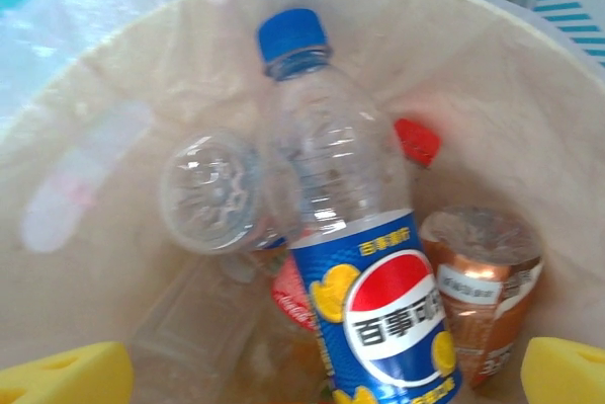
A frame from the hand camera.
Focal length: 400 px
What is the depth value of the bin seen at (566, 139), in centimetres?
approx. 15.0cm
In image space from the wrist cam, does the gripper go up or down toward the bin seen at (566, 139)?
up
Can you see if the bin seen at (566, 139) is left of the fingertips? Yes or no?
no
